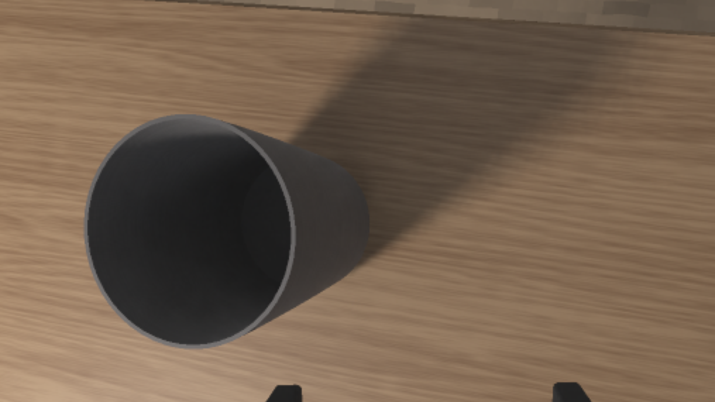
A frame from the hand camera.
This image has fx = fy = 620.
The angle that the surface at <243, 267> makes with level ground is 86 degrees.
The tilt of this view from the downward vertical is 18 degrees.
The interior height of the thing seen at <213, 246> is 86 mm.
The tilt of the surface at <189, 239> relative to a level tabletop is 87 degrees.
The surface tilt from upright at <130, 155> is 2 degrees.
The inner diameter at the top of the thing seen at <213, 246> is 66 mm.
